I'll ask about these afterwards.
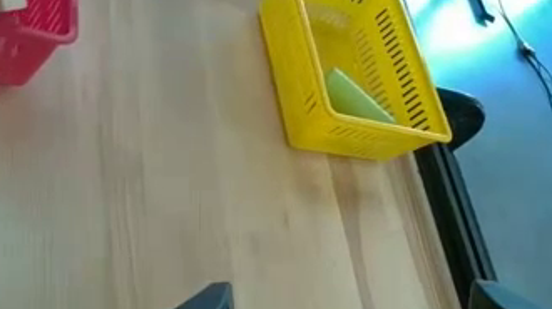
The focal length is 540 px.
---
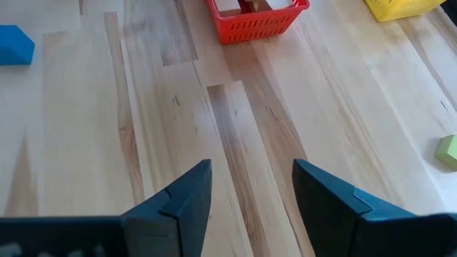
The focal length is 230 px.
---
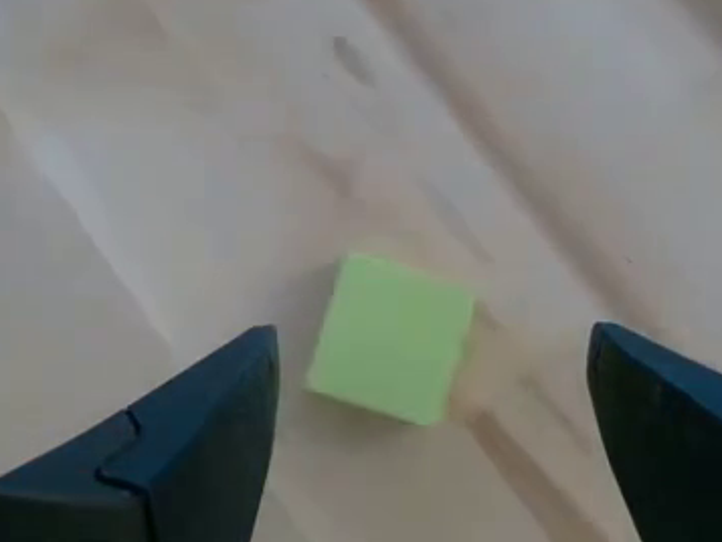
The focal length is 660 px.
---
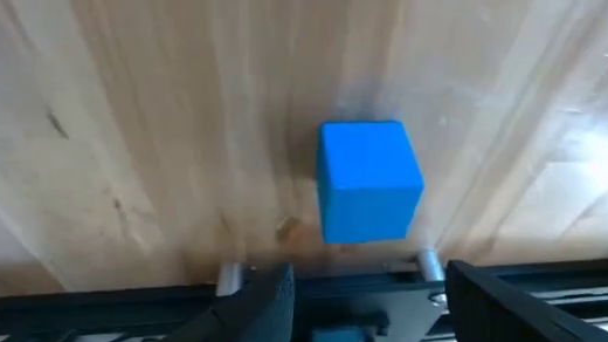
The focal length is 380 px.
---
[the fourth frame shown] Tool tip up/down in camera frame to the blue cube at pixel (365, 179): Up.
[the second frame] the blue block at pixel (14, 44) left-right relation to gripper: Left.
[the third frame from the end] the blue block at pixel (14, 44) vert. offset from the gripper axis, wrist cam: Up 2.1 in.
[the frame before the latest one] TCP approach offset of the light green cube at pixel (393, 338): 1.1 in.
